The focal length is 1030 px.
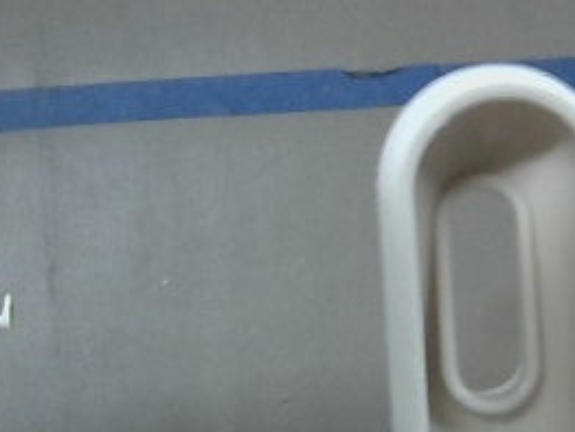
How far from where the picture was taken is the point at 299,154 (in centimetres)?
24.8

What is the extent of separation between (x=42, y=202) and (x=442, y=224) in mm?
131

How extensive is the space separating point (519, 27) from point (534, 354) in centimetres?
12.3

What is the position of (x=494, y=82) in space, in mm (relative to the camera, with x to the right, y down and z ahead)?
(26, -17, 128)

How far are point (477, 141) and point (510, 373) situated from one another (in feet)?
0.353

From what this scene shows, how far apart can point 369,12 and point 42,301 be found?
104 millimetres

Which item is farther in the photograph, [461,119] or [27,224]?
[27,224]

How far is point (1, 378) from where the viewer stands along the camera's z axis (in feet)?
0.805

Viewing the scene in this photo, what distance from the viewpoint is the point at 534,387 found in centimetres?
14.9

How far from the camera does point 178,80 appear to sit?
253 millimetres

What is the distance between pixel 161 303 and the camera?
9.65 inches

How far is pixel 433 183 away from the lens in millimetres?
140

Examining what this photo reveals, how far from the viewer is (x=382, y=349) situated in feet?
0.783

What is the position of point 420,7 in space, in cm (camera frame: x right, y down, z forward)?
(3.3, -5.1, 25.2)

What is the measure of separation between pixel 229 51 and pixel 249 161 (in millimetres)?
28

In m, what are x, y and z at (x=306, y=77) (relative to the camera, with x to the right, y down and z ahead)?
(0.005, -0.033, 0.251)

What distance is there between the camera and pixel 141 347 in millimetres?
244

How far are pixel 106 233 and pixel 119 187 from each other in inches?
0.45

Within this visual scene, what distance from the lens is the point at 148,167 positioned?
0.251m
